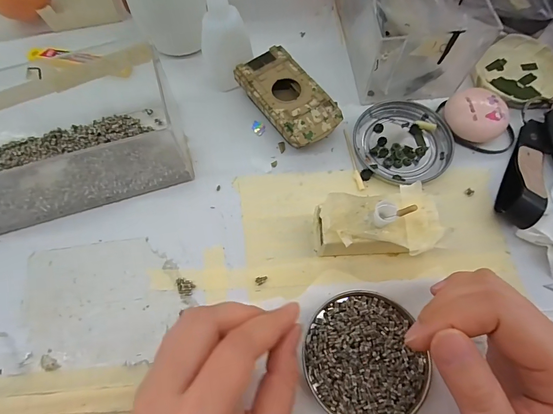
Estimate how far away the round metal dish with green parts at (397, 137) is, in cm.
27.8
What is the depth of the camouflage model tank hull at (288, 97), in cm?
28.7
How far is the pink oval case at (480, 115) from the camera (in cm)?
27.6
